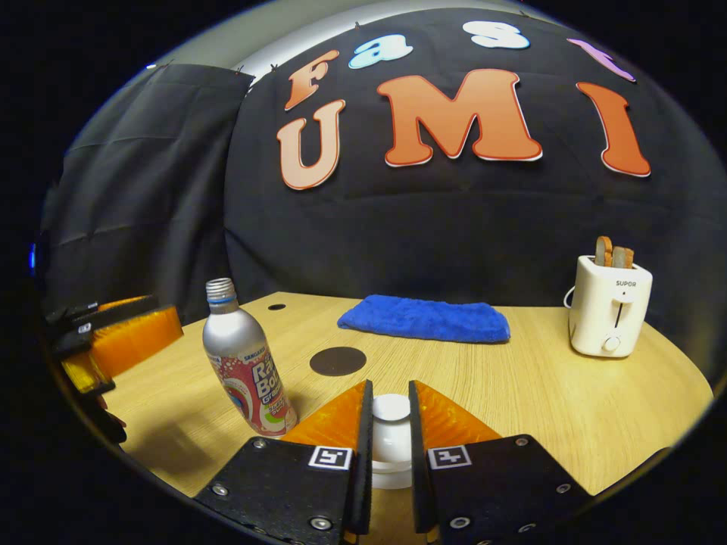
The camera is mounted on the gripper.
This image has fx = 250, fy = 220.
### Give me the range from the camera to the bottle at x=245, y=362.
Maybe 16.7 centimeters.

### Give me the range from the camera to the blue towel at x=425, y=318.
Maybe 48.0 centimeters.

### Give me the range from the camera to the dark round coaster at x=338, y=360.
Maybe 37.9 centimeters.

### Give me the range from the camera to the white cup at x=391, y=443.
Maybe 8.9 centimeters.

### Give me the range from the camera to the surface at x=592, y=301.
Maybe 23.2 centimeters.

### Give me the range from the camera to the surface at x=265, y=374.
Maybe 18.0 centimeters.

